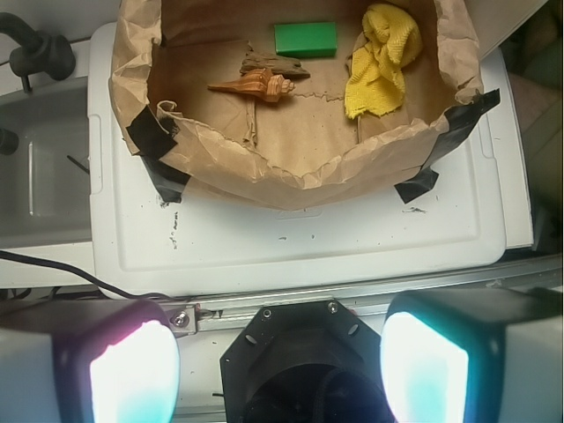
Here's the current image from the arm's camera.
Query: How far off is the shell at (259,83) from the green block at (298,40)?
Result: 2.7 in.
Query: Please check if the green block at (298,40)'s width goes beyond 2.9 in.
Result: Nope.
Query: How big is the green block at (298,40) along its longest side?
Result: 2.3 in.
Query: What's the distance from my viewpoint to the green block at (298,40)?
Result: 11.1 in.
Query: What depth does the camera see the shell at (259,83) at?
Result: 10.3 in.
